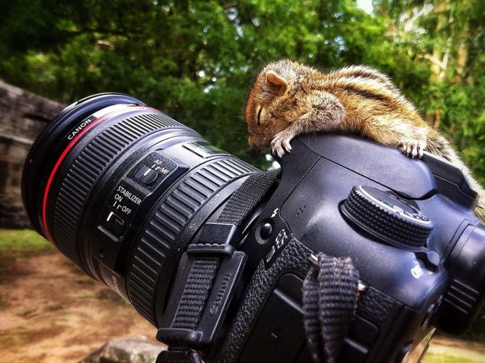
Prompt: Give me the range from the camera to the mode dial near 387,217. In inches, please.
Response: Around 8.7 in.

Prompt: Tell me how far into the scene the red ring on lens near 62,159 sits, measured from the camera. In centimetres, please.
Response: It's 32.5 cm away.

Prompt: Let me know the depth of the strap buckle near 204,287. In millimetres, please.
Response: About 247 mm from the camera.

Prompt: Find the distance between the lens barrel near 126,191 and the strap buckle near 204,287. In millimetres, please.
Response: Estimated: 75 mm.

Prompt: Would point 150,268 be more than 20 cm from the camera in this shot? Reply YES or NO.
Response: YES

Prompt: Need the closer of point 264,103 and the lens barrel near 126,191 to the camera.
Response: The nearer one is the lens barrel near 126,191.

